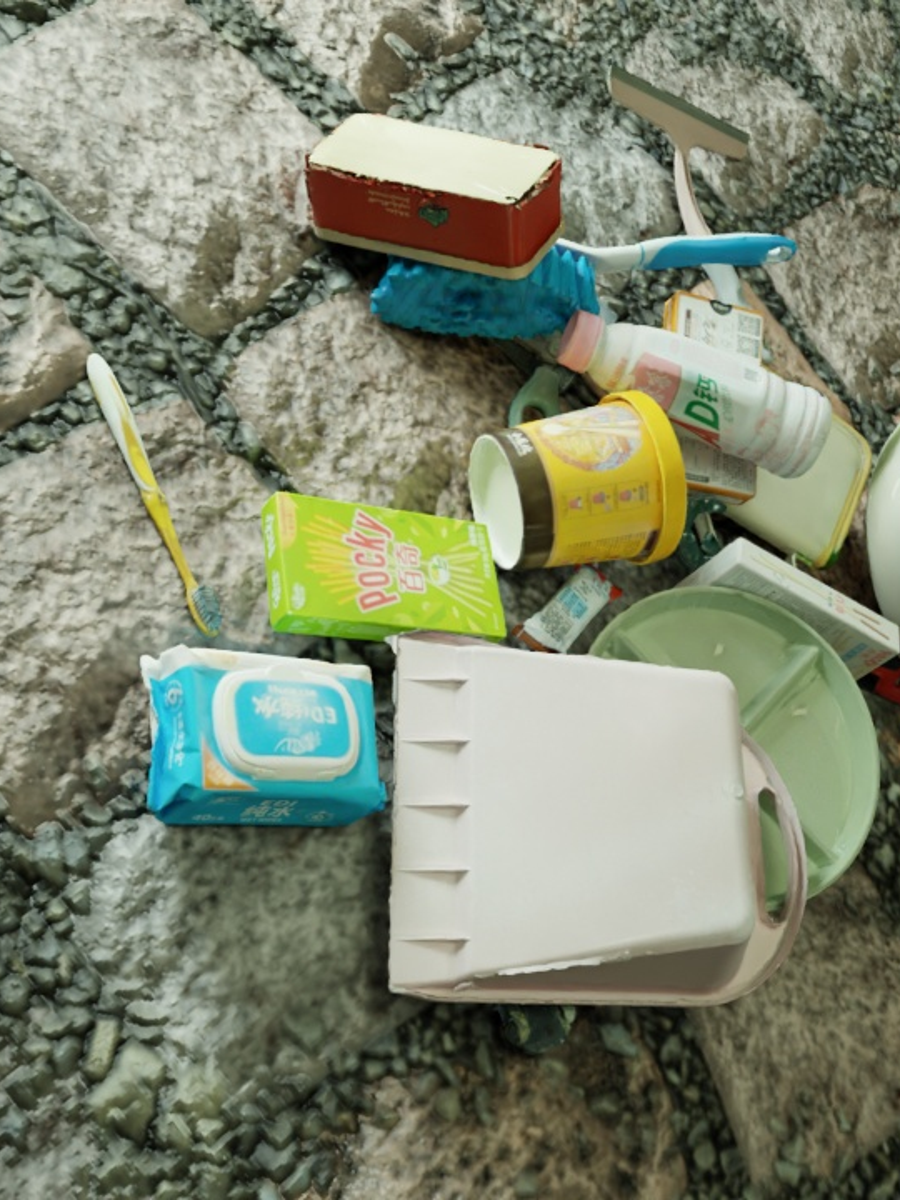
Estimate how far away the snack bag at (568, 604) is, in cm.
105.1
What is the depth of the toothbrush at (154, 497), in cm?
90.6
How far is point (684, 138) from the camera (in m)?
1.300
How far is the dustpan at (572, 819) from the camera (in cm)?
94.1
